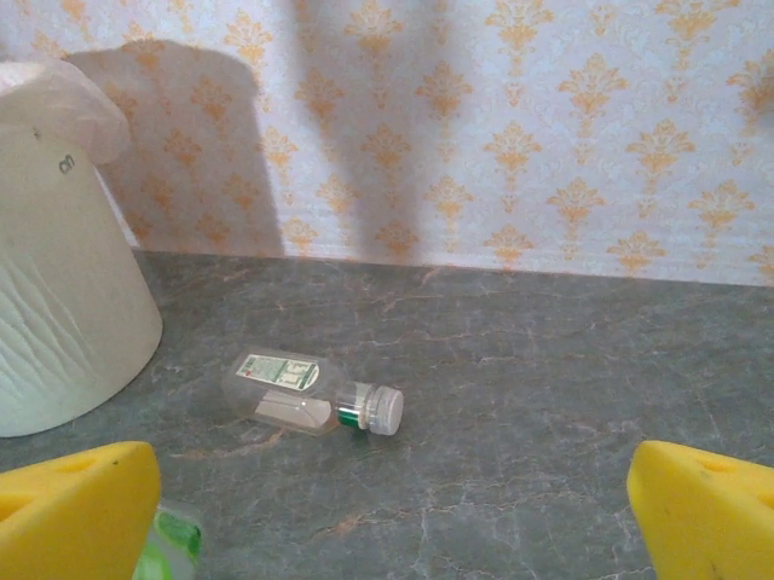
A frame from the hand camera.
Give me the fingertip distance to the white cap.
A: 31 centimeters B: 65 centimeters C: 134 centimeters
A: 31 centimeters
Give me the fingertip distance to the bottle at pixel <294, 392>.
A: 33 centimeters B: 52 centimeters
A: 33 centimeters
